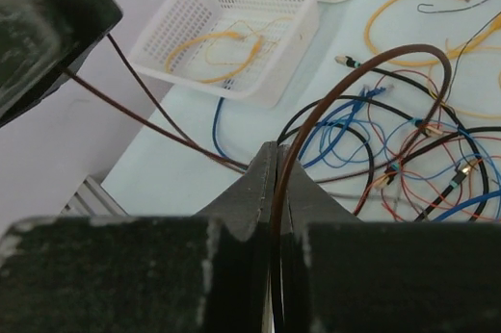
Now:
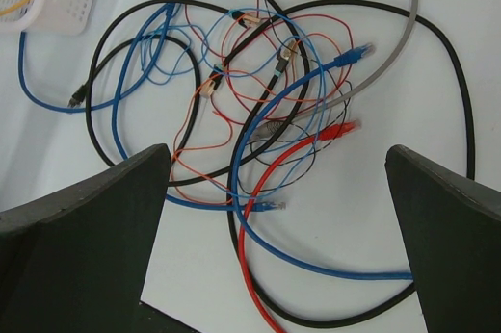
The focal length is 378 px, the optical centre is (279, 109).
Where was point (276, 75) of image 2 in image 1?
[451, 185]
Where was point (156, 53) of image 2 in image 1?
[336, 140]
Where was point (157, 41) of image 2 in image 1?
[339, 130]
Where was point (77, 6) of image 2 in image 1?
[277, 87]
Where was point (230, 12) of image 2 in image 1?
[414, 120]
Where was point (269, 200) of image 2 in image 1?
hidden
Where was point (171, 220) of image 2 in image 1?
hidden
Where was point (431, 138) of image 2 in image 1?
out of view
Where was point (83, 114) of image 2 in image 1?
hidden
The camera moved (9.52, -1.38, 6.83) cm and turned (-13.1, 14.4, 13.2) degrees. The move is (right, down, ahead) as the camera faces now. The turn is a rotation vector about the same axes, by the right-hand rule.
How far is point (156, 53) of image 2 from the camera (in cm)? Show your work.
In image 1: (336, 140)
Lens distortion: small
Without the rotation = (336, 140) rotated by (13.1, -14.4, -13.2) degrees = (236, 51)
Shift in x = 236 − 156 = 80 px
Pixels from centre = 236 − 279 = -43 px
Depth = (focal length × move right − pixels from centre × move ahead) / shift = (378 × 9.52 − (-43) × 6.83) / 80 = (3598.56 − (-293.69)) / 80 = 3892.25 / 80 = 48.7 cm
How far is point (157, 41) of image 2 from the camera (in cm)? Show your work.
In image 1: (339, 130)
Lens distortion: small
Without the rotation = (339, 130) rotated by (13.1, -14.4, -13.2) degrees = (237, 40)
Shift in x = 237 − 157 = 80 px
Pixels from centre = 237 − 279 = -42 px
Depth = (focal length × move right − pixels from centre × move ahead) / shift = (378 × 9.52 − (-42) × 6.83) / 80 = (3598.56 − (-286.86)) / 80 = 3885.42 / 80 = 48.6 cm
